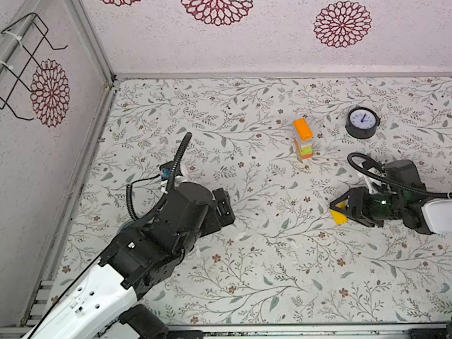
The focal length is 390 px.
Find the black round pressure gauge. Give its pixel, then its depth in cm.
(362, 122), 109.3 cm
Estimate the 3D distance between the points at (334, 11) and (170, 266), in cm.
82.3
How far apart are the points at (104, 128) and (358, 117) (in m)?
0.730
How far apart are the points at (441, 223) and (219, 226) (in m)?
0.388
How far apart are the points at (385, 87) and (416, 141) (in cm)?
21.4
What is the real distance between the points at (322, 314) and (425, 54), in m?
0.841
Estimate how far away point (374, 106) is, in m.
1.162
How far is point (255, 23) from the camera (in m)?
1.148
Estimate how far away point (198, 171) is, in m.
1.022
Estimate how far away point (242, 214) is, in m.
0.943
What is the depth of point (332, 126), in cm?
111.9
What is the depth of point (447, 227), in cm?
65.7
